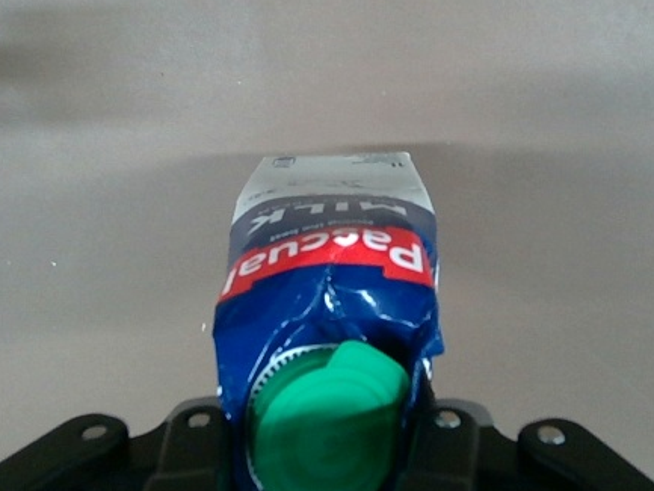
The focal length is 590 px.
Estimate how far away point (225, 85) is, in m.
0.377
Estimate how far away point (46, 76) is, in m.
0.371
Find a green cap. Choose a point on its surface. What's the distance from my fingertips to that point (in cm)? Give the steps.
Where the fingertips would meet: pixel (339, 397), depth ~ 16.4 cm
Green cap: pixel (327, 417), depth ~ 11.4 cm
Ahead = object depth - fingertip depth = 11.4 - 16.4 = -5.0 cm
Right of the fingertips ~ 0.1 cm
Down from the fingertips ~ -1.5 cm
Total distance = sqrt(ahead**2 + right**2 + down**2) = sqrt((-5.0)**2 + 0.1**2 + (-1.5)**2) = 5.2 cm
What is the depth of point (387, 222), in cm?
15.1
